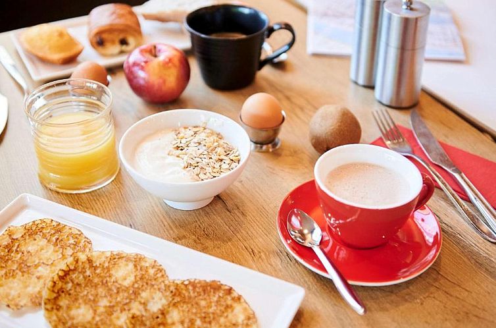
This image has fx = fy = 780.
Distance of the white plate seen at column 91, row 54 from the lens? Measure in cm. Approx. 104.4 cm
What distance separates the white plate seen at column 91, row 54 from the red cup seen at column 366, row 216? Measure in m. Approx. 0.525 m
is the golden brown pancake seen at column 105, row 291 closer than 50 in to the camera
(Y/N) Y
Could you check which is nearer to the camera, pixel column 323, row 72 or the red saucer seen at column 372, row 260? The red saucer seen at column 372, row 260
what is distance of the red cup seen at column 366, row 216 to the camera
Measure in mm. Approx. 666 mm
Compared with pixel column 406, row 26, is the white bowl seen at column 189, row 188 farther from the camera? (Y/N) N
